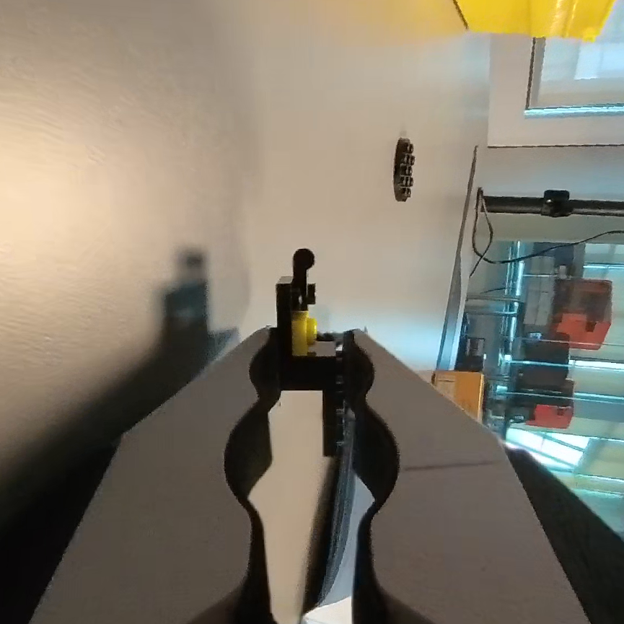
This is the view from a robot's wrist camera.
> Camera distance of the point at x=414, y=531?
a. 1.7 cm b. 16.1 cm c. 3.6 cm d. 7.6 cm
d.
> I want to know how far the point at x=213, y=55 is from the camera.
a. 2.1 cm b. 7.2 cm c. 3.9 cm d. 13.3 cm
d.
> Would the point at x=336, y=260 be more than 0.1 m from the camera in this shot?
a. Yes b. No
a.
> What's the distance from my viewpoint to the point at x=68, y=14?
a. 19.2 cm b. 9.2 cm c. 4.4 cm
b.
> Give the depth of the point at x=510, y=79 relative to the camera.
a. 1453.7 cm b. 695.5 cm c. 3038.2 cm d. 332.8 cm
d.
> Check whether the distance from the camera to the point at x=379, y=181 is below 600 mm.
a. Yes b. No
a.
